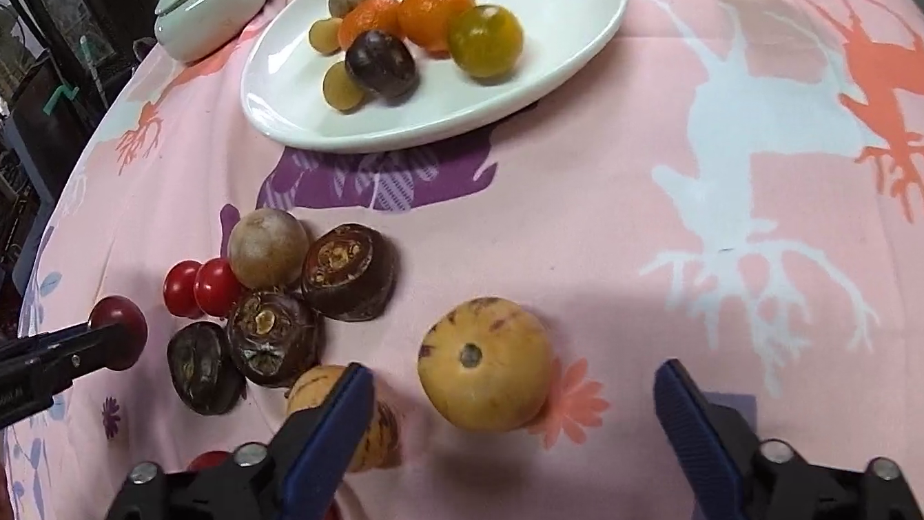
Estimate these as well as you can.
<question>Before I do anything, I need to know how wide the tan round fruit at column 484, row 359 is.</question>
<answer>4.4 centimetres</answer>
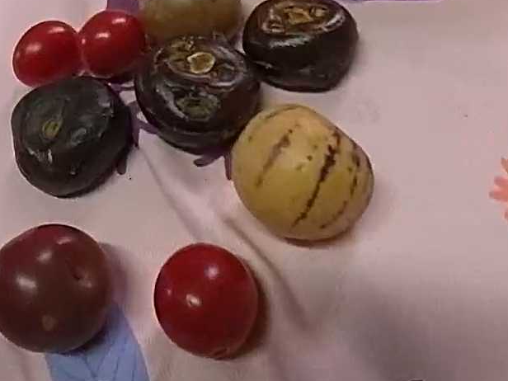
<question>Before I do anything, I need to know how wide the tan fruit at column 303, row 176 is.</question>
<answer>4.0 centimetres</answer>
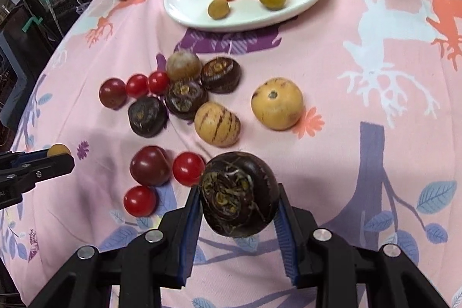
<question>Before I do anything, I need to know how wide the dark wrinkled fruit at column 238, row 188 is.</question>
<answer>3.6 centimetres</answer>
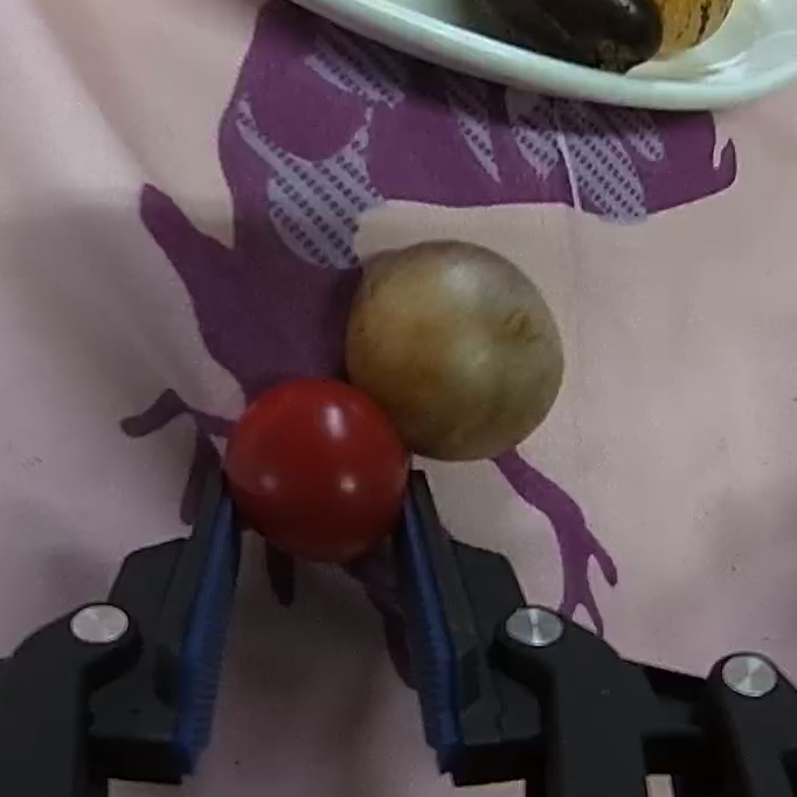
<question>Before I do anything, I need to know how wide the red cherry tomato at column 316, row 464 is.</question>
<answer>3.0 centimetres</answer>
